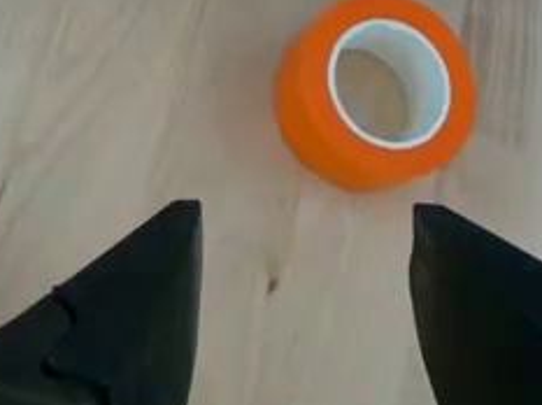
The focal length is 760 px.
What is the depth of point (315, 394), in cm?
22.9
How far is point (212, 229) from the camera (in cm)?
23.3
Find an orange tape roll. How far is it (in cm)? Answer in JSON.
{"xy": [382, 24], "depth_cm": 24.2}
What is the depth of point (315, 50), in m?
0.234
